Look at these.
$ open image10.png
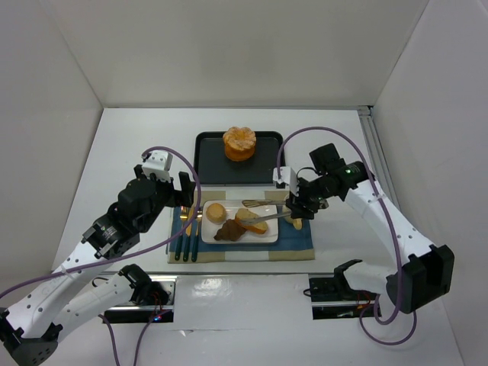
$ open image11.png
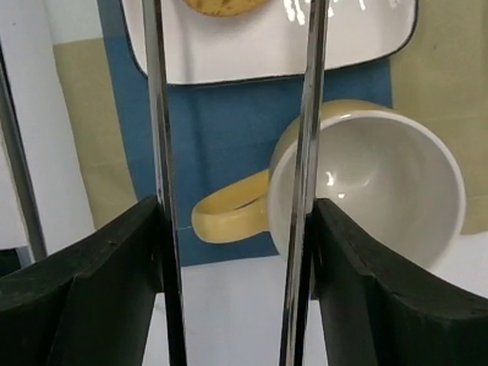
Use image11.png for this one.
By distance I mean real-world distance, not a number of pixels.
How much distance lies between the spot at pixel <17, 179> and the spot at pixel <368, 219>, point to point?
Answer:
around 0.217 m
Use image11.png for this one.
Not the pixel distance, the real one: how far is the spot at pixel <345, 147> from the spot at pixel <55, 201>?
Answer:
around 0.186 m
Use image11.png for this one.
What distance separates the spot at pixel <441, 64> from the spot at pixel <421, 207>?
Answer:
around 0.100 m
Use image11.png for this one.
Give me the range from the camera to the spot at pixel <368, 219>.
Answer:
around 0.251 m
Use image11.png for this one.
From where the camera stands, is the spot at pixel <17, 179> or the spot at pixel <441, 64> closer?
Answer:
the spot at pixel <441, 64>
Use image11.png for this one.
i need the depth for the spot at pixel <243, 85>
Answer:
around 0.278 m
